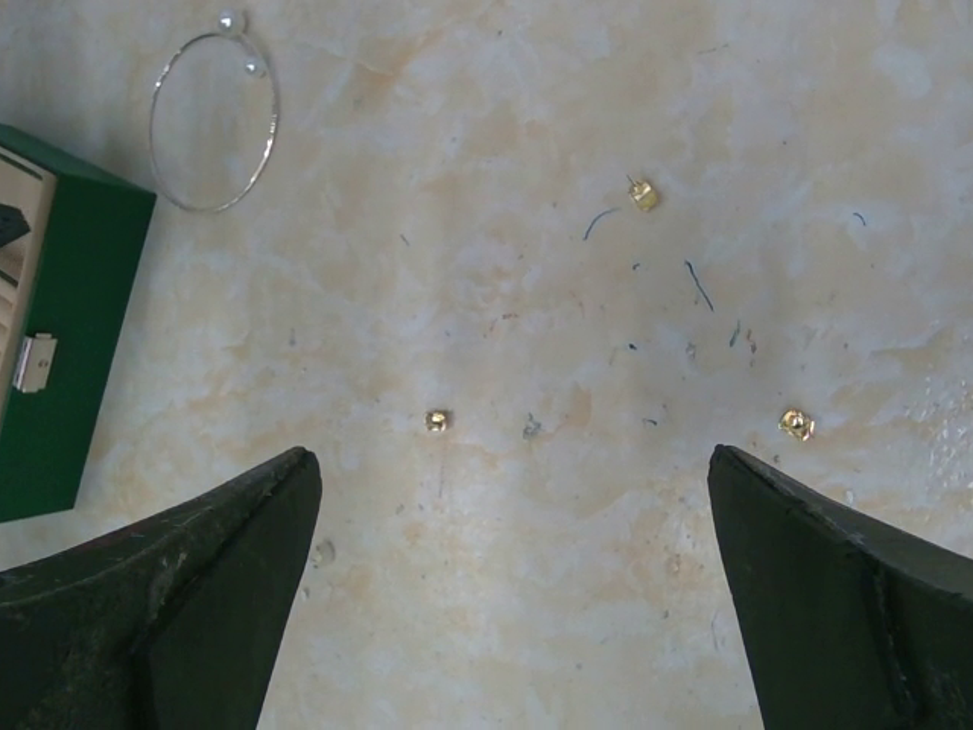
Prompt: For the slowest grab of the gold stud located at x=797, y=425, should the gripper parked at the left or right edge of the picture be used?
Response: left

Prompt: Where should a robot be, left or right of the green jewelry box located at x=0, y=342, to push it away from the side edge of the picture it's nearest?
Response: left

Prompt: If this photo were rotated 180 degrees, which side would the green jewelry box located at x=0, y=342 be on, right or left?
Response: right

